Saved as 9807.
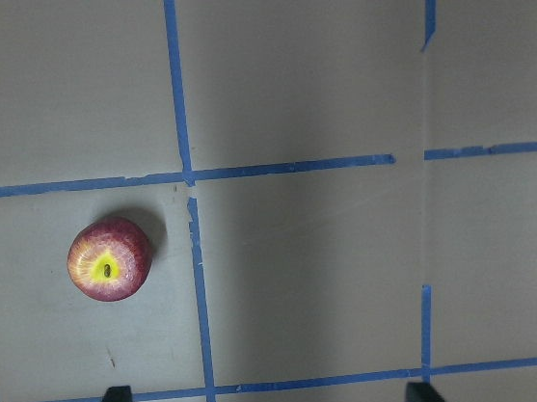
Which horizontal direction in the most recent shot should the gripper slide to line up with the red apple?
left
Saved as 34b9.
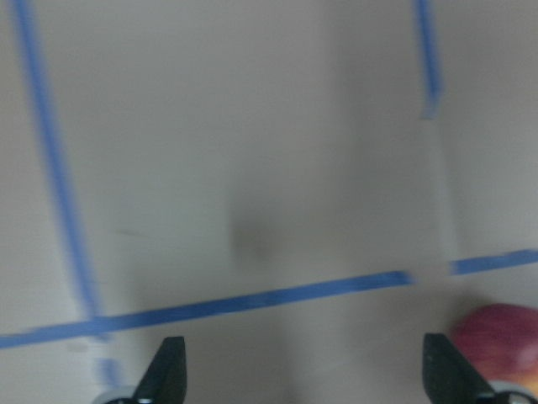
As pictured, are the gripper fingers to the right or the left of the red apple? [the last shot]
left
